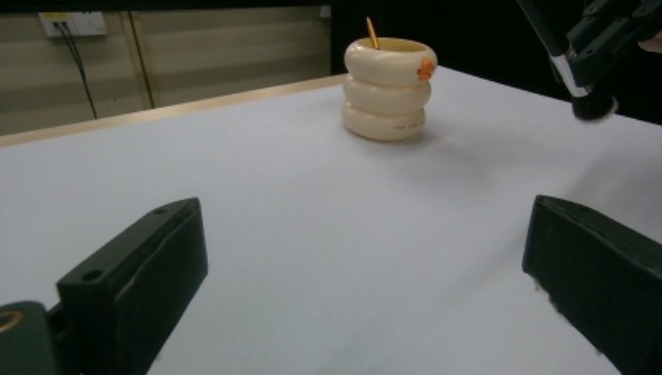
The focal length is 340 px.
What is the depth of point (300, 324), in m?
0.191
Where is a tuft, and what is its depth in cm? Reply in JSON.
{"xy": [592, 107], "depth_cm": 24.2}
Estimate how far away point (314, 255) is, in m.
0.237
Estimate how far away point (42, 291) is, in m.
0.200
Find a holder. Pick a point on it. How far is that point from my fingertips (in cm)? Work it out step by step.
Where the fingertips would meet: at (360, 210), depth ≈ 11.4 cm
Holder: at (389, 89), depth ≈ 35.9 cm
Ahead = object depth - fingertip depth = 35.9 - 11.4 = 24.5 cm
Right of the fingertips ≈ 5.2 cm
Down from the fingertips ≈ -11.1 cm
Straight-line distance = √(ahead² + right² + down²) = √(24.5² + 5.2² + (-11.1)²) = 27.4 cm
